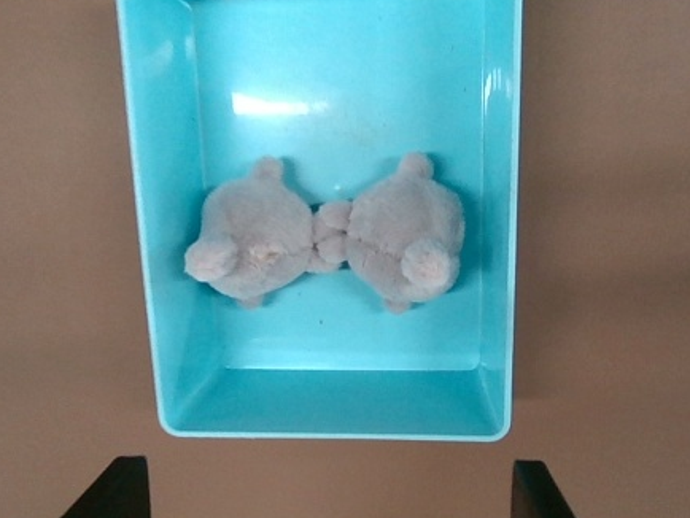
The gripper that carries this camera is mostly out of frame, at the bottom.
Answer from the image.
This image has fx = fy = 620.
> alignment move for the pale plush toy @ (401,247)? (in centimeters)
The end effector points straight at the pale plush toy @ (401,247) after shifting 3.2cm to the right and 5.0cm up.
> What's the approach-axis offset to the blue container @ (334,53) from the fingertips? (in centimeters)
Depth-wise, along the approach, the blue container @ (334,53) lies in front of the fingers by 31.8cm.
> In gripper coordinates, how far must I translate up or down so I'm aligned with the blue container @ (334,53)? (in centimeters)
The TCP, moving up or down in the gripper's own frame to center on the blue container @ (334,53), needs to go 19.3cm up.
